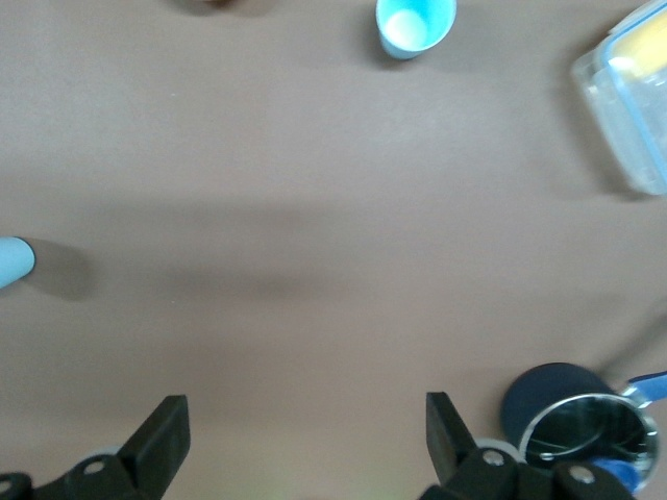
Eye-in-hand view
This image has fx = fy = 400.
Along the viewing direction, how far away is the point at column 26, row 252?
Around 53.7 centimetres.
Work out how far the point at column 261, row 23 is from the camera's viewpoint.
It's 48.0 centimetres away.
Estimate depth: the point at column 273, row 296.
The point at column 273, row 296 sits about 56.1 centimetres away.
